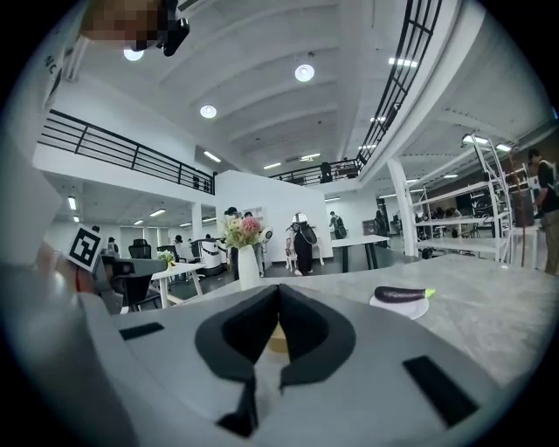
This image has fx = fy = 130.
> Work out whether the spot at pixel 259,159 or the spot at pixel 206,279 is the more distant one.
spot at pixel 259,159
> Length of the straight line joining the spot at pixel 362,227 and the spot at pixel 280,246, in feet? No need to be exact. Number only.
10
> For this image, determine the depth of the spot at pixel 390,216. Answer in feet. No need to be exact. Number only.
13
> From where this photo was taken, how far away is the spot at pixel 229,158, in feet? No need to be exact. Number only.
16
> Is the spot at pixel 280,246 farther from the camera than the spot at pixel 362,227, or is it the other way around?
spot at pixel 362,227
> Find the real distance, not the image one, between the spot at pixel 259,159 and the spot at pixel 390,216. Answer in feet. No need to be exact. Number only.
20
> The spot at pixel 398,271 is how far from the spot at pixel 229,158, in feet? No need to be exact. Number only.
20
